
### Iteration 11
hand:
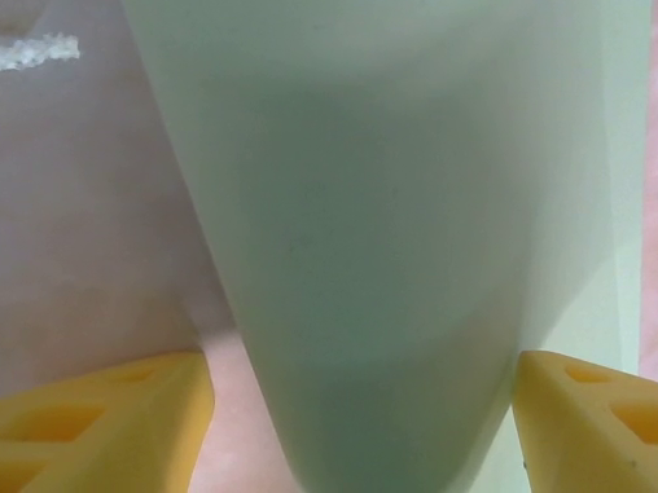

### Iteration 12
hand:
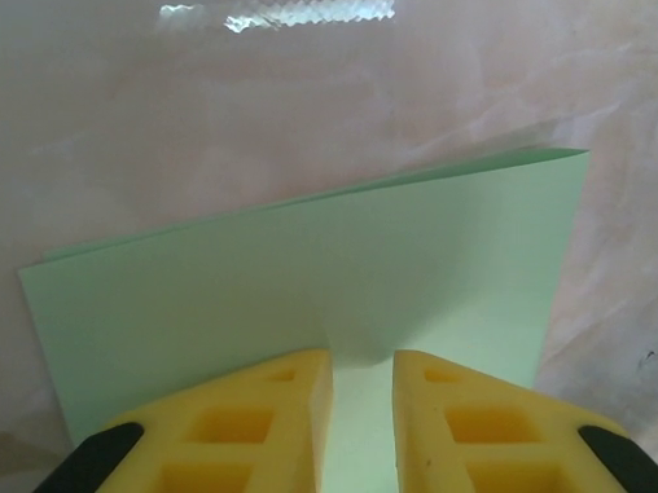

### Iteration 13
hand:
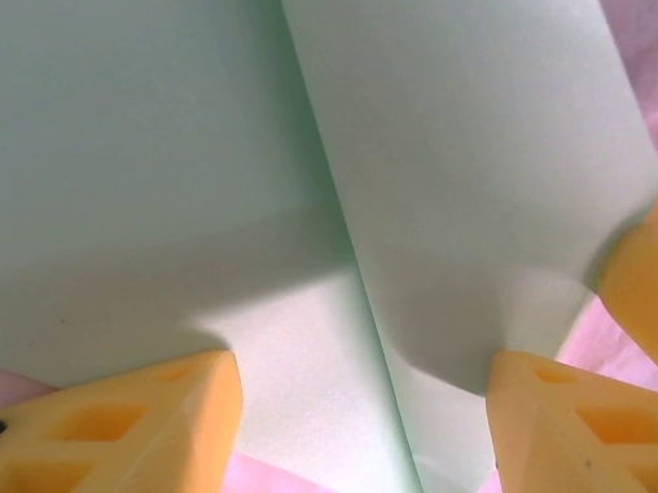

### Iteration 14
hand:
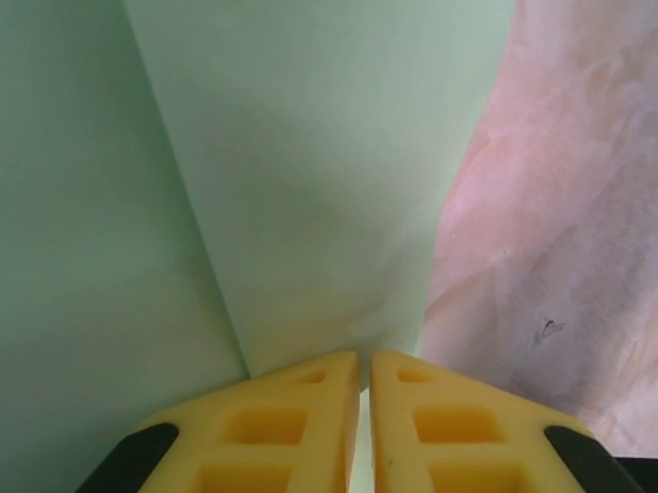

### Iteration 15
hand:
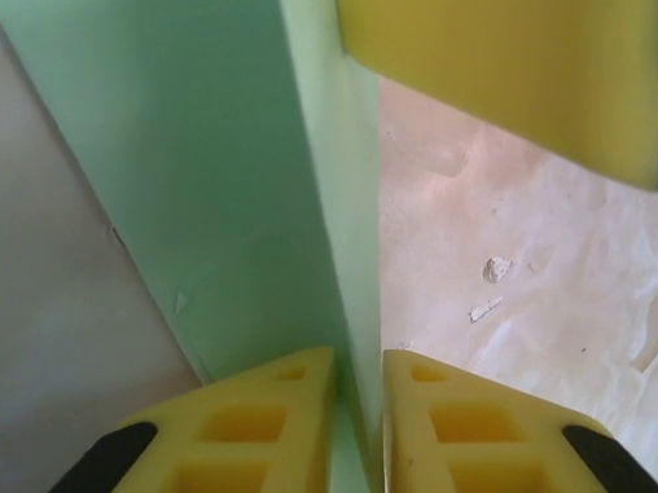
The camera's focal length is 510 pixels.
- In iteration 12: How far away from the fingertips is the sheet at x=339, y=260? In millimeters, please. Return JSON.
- {"answer_mm": 24}
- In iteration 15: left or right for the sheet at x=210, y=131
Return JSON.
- {"answer": "left"}
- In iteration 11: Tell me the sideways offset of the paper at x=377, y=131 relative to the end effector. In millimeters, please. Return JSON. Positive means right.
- {"right_mm": 3}
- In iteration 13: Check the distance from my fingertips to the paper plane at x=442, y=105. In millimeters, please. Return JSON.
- {"answer_mm": 50}
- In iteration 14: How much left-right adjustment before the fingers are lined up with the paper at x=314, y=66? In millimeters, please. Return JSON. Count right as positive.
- {"right_mm": -6}
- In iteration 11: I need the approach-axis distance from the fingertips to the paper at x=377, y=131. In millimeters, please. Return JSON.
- {"answer_mm": 10}
